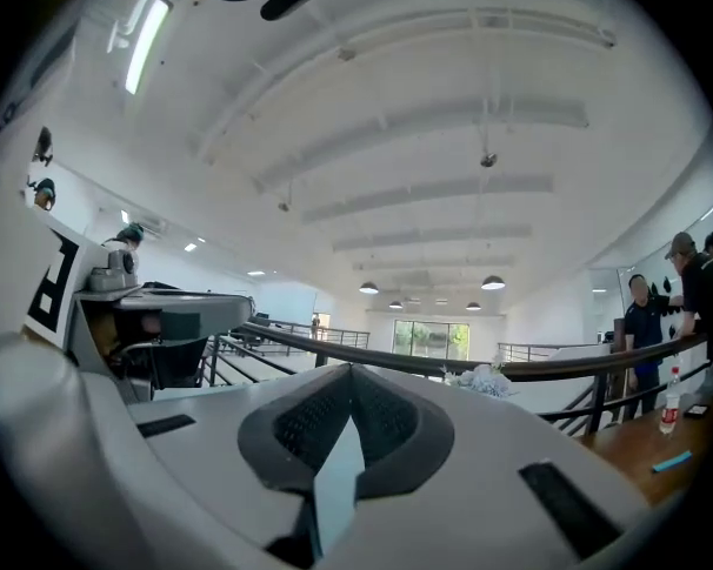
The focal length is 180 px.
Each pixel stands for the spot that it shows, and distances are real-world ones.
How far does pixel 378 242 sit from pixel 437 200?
1.861 meters

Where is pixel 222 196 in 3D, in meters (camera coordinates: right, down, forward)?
(-2.431, -1.586, 2.543)

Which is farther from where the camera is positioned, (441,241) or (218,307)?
(441,241)

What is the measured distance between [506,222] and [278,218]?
5.015m

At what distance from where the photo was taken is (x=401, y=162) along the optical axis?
2.410 meters

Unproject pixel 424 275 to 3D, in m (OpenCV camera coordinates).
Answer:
(2.239, -0.303, 5.645)

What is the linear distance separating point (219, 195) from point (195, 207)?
0.482 m

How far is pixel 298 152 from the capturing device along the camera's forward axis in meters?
2.311

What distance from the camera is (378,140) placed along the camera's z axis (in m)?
2.033

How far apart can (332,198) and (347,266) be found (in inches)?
108.85

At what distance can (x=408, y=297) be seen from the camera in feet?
21.037

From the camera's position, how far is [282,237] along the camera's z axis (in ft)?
12.457

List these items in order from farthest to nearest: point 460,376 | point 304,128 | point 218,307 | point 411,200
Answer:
point 411,200
point 304,128
point 460,376
point 218,307

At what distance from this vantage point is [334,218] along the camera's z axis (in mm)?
3887

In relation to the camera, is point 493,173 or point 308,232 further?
point 308,232

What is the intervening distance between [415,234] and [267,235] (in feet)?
11.141

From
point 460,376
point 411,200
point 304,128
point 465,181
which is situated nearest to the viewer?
point 460,376

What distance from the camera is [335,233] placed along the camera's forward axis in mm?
4492

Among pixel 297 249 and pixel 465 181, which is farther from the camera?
pixel 297 249

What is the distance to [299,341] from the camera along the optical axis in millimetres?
1014

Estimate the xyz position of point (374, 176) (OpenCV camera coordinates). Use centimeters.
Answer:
(32.0, -187.5, 276.1)

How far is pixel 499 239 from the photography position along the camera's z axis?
3.489 m

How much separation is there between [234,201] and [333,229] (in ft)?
7.736
